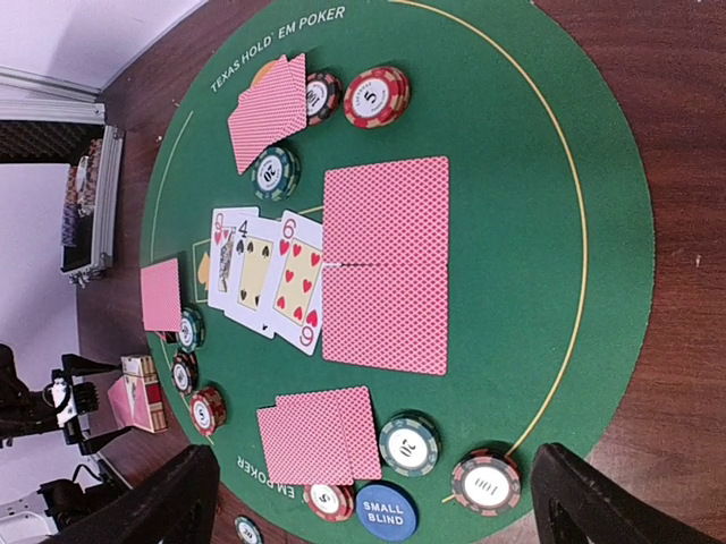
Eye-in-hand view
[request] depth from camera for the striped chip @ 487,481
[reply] 18.5 centimetres
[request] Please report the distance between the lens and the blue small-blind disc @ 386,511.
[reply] 22.5 centimetres
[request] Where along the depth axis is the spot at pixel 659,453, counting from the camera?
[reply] 14.5 centimetres
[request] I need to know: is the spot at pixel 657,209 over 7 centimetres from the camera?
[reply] yep
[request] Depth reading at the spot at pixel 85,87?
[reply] 58.6 centimetres
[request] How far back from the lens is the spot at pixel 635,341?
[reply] 15.5 centimetres
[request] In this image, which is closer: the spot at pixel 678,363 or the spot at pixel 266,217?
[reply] the spot at pixel 678,363
